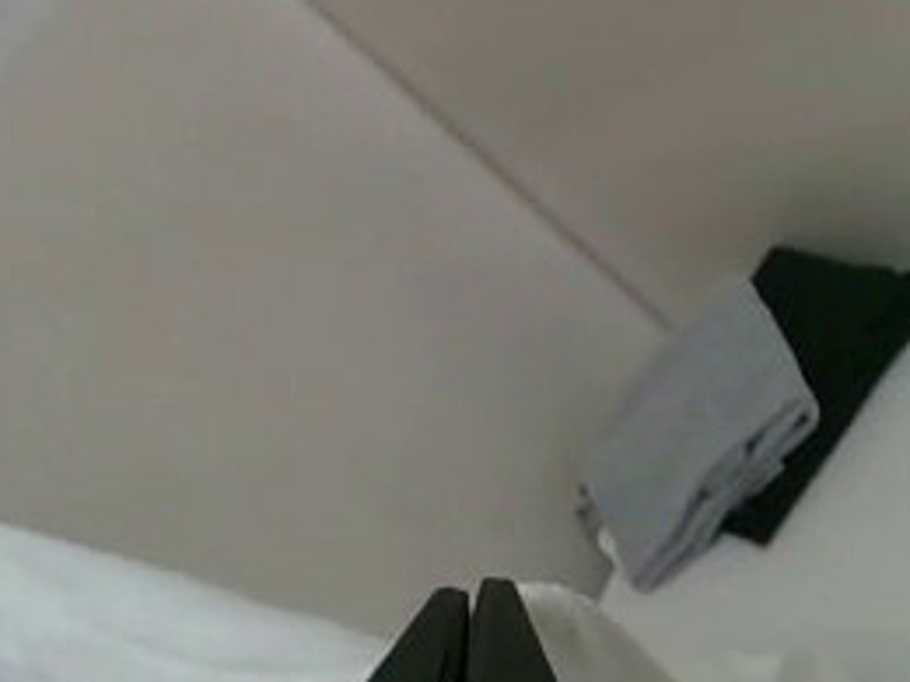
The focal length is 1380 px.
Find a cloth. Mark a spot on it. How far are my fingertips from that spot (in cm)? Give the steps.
Where the fingertips would meet: pixel (474, 617), depth ≈ 14.9 cm
Cloth: pixel (712, 417), depth ≈ 94.2 cm
Ahead = object depth - fingertip depth = 94.2 - 14.9 = 79.3 cm
Right of the fingertips ≈ 13.6 cm
Down from the fingertips ≈ -3.4 cm
Total distance = √(ahead² + right² + down²) = √(79.3² + 13.6² + (-3.4)²) = 80.5 cm
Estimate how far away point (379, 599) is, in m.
0.999
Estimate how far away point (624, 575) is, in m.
0.984
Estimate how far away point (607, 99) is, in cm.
97.2
